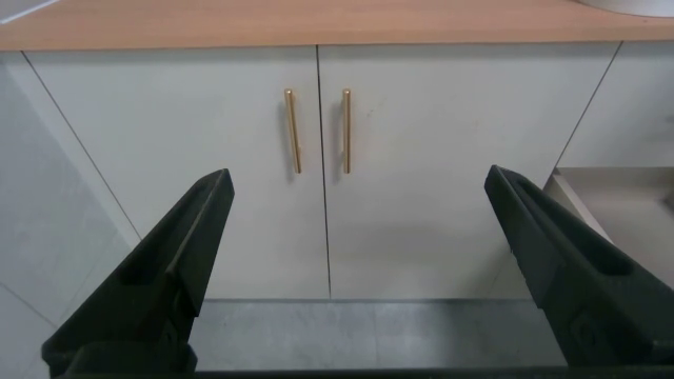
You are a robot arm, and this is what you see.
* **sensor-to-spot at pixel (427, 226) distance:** 731mm
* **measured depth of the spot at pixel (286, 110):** 495mm
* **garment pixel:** not in view
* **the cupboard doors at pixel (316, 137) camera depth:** 570mm
